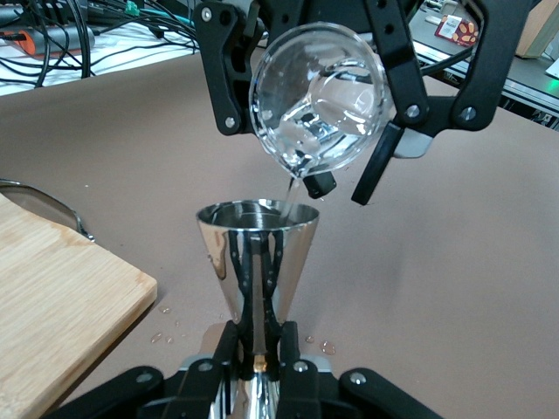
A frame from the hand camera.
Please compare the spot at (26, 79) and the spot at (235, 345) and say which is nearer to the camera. the spot at (235, 345)
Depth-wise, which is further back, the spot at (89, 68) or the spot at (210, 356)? the spot at (89, 68)
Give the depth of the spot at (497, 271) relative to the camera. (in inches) approx. 14.4 inches
